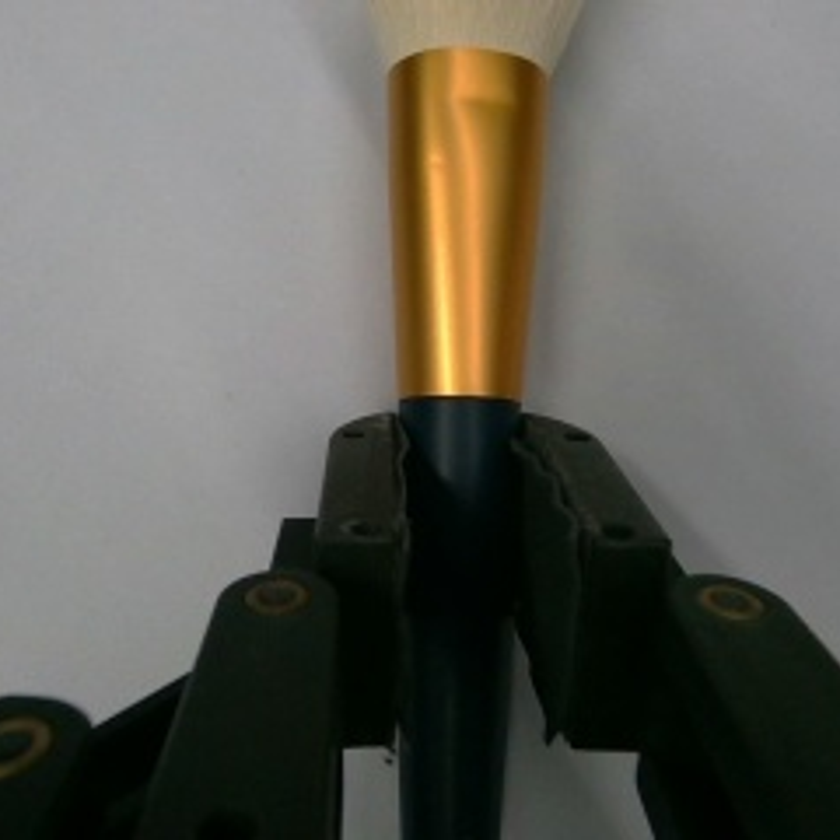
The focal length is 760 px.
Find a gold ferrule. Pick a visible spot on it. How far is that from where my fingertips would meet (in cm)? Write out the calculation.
Where the fingertips would meet: pixel (439, 478), depth: about 11.2 cm
Gold ferrule: pixel (467, 92), depth: about 8.6 cm
Forward = object depth - fingertip depth = 8.6 - 11.2 = -2.6 cm
Right of the fingertips: about 0.1 cm
Down from the fingertips: about -4.6 cm
Total distance = sqrt(forward^2 + right^2 + down^2) = sqrt((-2.6)^2 + 0.1^2 + (-4.6)^2) = 5.3 cm
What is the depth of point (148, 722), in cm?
6.3
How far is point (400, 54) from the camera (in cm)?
9.1
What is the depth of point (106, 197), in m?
0.118
